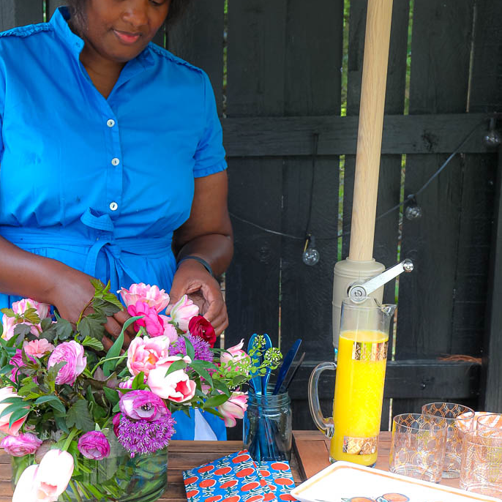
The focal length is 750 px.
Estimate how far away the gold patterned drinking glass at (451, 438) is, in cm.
143.0
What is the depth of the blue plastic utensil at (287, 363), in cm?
141.9
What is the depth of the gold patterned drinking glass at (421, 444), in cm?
136.3
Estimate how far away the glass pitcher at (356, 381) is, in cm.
140.3
